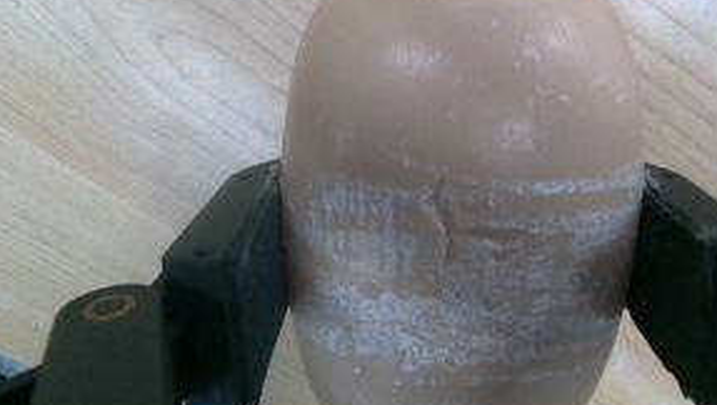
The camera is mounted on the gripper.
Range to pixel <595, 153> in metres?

Close to 0.072 m.

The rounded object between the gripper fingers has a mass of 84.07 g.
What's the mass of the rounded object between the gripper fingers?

84.07 g

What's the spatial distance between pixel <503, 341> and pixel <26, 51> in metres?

About 0.131 m, straight-line.

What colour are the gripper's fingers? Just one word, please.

Black

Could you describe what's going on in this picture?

A smooth, rounded tan object with whitish scuffs and scratches around its middle sits between two dark gripper fingers. Beneath it is a light surface with a wood-grain pattern. A bit of blue shows at the lower left edge.

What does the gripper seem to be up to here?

It seems to be gripping a rounded, scuffed object from both sides.

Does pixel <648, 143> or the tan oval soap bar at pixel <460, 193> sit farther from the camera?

It would be pixel <648, 143>.

